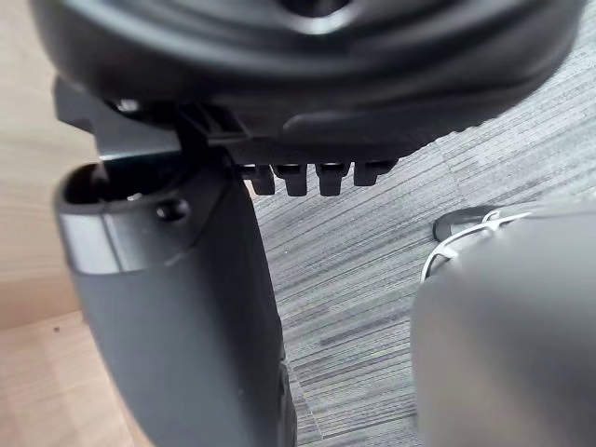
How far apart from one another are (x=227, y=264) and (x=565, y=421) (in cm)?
16.9

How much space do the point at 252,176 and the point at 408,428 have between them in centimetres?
66.7

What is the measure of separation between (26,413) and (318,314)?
21.79 inches

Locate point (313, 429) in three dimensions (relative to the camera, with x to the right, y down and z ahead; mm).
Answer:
(19, 458, 631)

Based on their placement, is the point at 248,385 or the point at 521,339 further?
the point at 521,339

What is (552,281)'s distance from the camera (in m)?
0.16

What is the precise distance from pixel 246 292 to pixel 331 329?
583 millimetres

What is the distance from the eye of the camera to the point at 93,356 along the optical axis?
672mm

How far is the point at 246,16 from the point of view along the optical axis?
0.04 metres

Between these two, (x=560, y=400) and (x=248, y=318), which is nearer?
(x=248, y=318)

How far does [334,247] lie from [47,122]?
0.48m

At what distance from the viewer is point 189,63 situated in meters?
0.04

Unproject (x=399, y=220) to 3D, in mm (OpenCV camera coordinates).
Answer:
(185, -13, 549)

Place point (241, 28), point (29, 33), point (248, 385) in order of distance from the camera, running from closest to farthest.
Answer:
point (241, 28)
point (248, 385)
point (29, 33)

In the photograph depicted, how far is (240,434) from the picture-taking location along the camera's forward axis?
6.6 centimetres

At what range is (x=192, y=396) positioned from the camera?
58mm

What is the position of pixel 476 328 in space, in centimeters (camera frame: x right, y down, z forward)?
(10.3, 6.1, 16.8)

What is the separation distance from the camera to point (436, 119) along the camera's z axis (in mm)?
55

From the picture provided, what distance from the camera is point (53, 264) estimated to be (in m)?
0.39

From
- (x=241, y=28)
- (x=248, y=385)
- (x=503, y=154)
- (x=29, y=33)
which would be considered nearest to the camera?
(x=241, y=28)

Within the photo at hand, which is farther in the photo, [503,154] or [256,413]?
[503,154]

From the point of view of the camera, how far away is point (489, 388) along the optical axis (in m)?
0.13

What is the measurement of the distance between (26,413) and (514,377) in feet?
2.37
